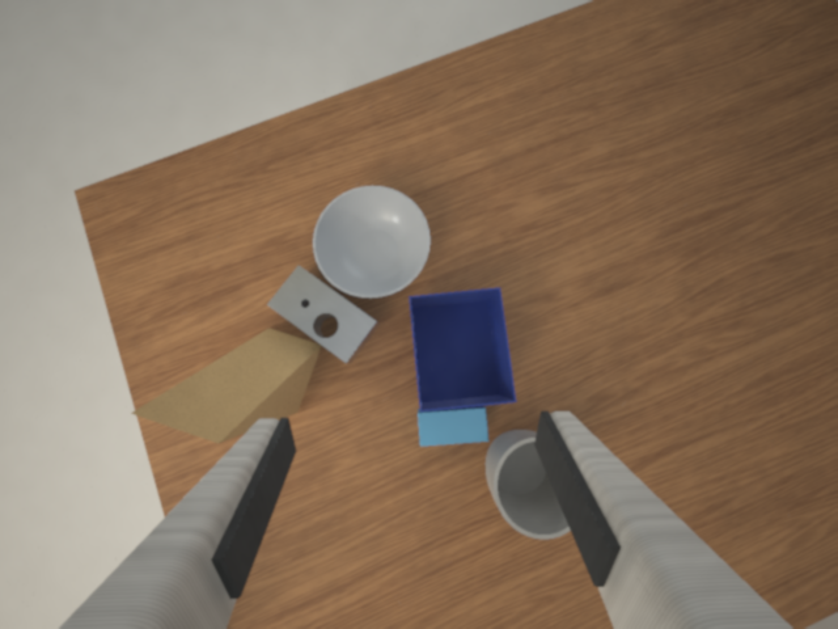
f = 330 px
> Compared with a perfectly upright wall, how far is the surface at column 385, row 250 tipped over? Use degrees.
~90 degrees
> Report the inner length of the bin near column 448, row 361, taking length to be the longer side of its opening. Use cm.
~14cm
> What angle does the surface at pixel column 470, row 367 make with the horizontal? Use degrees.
~0 degrees
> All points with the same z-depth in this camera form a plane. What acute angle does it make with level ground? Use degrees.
~9 degrees
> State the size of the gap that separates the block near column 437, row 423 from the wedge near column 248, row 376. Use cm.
~16cm
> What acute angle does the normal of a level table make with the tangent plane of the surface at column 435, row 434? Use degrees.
~90 degrees
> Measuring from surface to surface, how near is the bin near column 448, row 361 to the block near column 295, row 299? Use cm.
~5cm
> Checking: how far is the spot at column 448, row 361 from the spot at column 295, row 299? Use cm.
~23cm
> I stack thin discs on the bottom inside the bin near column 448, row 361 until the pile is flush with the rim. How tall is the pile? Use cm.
~8cm
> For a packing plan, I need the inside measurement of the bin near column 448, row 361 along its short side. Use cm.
~11cm
